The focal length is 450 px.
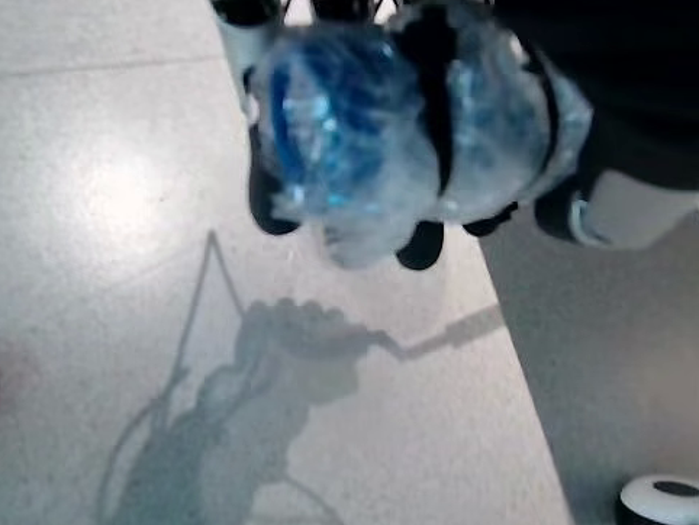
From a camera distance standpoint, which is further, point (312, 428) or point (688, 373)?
point (688, 373)

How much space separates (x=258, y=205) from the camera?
0.363ft

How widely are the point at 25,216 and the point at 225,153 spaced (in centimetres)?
14.9

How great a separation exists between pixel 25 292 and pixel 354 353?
0.798ft

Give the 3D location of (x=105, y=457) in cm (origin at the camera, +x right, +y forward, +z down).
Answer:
(-16.7, 33.7, 13.5)

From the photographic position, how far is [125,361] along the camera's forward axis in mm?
353

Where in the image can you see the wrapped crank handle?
(390,135)

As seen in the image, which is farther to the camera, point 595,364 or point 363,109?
point 595,364

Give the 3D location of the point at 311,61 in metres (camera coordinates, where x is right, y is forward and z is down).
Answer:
(-0.008, 0.100, -0.044)

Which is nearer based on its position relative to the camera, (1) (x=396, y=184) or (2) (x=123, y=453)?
(1) (x=396, y=184)

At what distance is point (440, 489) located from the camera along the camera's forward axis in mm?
398

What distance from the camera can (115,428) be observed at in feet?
1.12

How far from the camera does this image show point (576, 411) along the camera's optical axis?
1.508 ft

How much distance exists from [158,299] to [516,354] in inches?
13.15

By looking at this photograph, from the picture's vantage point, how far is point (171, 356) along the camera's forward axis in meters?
0.36

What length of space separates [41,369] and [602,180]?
1.224 ft

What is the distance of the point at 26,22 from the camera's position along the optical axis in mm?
383

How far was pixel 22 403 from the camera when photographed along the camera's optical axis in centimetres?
33.2
